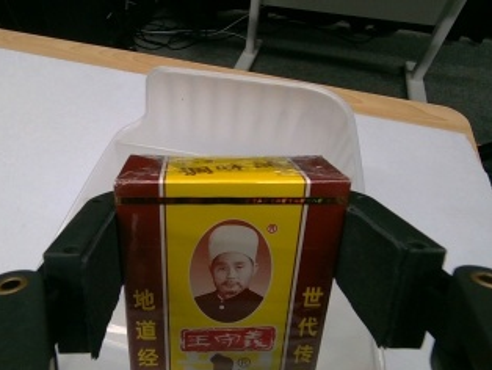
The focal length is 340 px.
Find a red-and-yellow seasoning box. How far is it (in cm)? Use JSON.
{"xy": [229, 220], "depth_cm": 8.4}
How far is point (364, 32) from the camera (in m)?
1.781
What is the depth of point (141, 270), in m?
0.088
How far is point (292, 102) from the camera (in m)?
0.216
